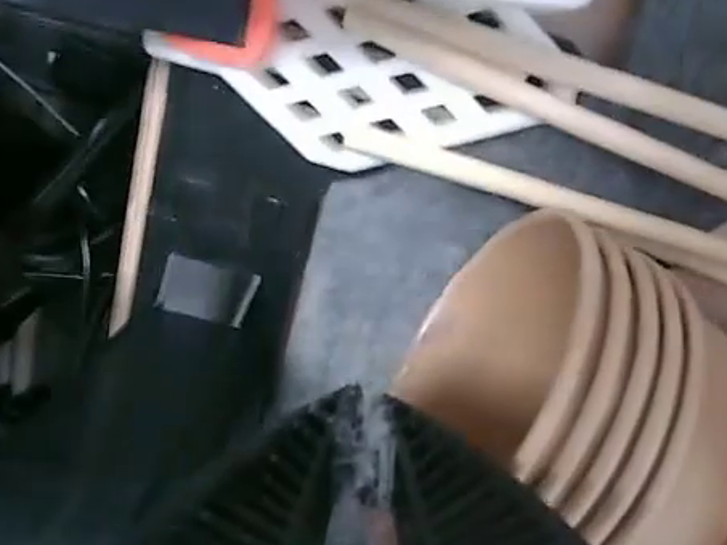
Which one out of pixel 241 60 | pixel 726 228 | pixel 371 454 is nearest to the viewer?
pixel 371 454

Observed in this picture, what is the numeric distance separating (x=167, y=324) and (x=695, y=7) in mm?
140

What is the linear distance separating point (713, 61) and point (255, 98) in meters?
0.10

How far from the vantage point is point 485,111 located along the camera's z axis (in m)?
0.16

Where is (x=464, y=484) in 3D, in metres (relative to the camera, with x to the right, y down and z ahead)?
(0.014, 0.029, 0.098)

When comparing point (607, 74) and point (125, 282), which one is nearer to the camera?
point (607, 74)

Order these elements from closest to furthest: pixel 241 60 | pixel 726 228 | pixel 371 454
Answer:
pixel 371 454
pixel 241 60
pixel 726 228

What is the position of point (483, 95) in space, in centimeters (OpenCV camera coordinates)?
(2.6, -3.8, 15.4)

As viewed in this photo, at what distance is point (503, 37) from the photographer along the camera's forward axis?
14.5 cm

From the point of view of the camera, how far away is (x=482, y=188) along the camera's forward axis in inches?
6.47

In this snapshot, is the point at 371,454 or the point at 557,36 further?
the point at 557,36

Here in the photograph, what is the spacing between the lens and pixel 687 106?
147 millimetres

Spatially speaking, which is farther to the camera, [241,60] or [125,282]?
[125,282]

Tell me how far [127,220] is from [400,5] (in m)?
0.08

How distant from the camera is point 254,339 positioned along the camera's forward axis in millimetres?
183

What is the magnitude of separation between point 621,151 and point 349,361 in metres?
0.08

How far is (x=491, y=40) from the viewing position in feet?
0.47

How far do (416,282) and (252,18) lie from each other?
7.3 cm

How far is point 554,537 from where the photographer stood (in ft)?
0.29

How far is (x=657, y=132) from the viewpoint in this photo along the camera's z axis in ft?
0.54

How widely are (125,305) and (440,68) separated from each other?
93 millimetres

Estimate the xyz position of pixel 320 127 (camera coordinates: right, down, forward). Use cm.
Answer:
(-0.9, -3.2, 16.0)

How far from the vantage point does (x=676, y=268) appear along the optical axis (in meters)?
0.17
